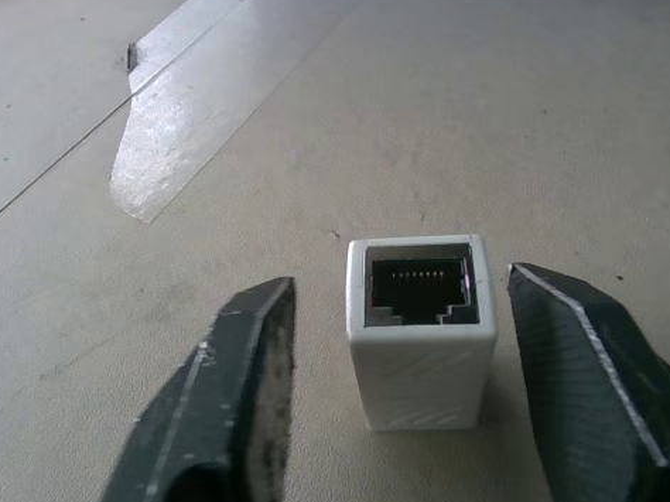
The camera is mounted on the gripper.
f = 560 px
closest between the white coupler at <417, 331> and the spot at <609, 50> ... white coupler at <417, 331>
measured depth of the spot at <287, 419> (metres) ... 0.098
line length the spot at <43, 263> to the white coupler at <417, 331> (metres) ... 0.105
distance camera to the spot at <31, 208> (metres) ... 0.157
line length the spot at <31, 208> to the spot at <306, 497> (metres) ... 0.114
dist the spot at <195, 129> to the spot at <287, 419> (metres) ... 0.103
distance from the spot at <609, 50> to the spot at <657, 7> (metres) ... 0.027
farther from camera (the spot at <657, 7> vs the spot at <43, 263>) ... spot at <657, 7>
